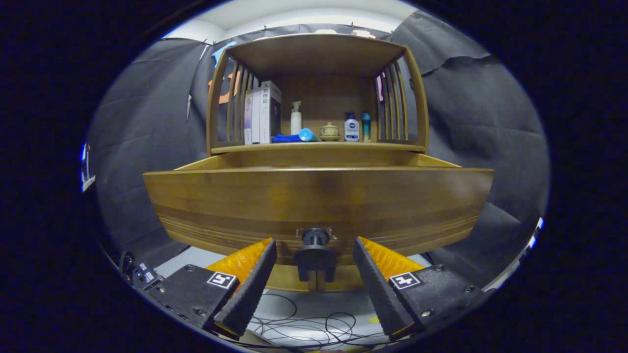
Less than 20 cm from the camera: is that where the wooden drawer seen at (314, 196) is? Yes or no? Yes
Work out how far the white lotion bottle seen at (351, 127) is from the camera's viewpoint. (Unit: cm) 59.8
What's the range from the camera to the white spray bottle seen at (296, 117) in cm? 57.8
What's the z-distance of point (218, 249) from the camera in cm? 15.8
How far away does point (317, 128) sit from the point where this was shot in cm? 63.3
